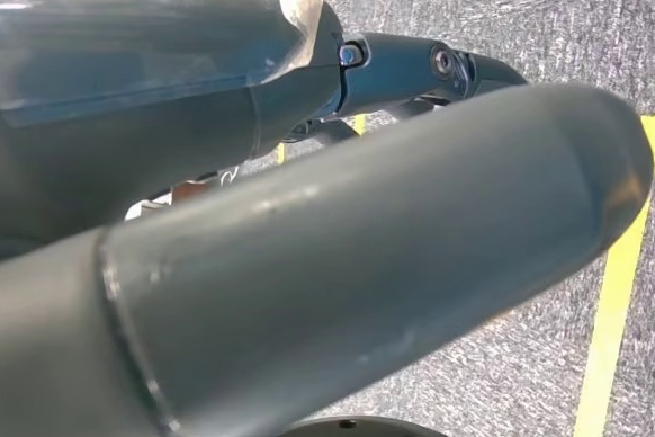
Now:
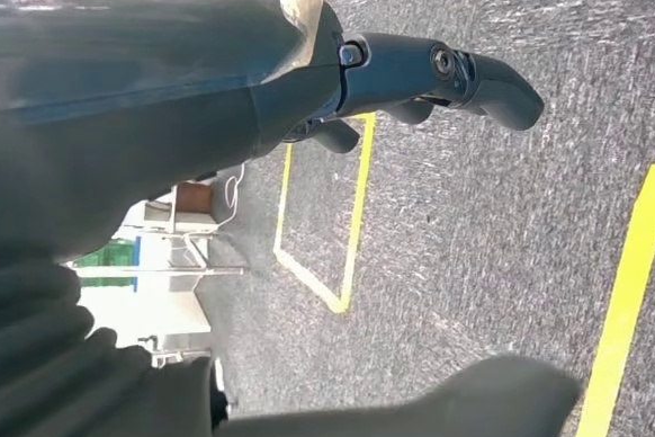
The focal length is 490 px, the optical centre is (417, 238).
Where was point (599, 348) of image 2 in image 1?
[599, 303]
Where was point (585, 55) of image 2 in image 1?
[571, 14]
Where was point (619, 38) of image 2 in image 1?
out of view
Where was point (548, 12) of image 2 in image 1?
out of view
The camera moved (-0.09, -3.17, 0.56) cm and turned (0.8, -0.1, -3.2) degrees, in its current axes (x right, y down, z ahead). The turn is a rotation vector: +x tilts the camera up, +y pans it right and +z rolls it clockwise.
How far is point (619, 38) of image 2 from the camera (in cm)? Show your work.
Same point in image 1: out of view, so can't triangulate
Estimated depth: about 53.9 cm
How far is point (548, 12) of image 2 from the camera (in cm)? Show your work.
Same point in image 1: out of view, so can't triangulate
Estimated depth: about 61.4 cm
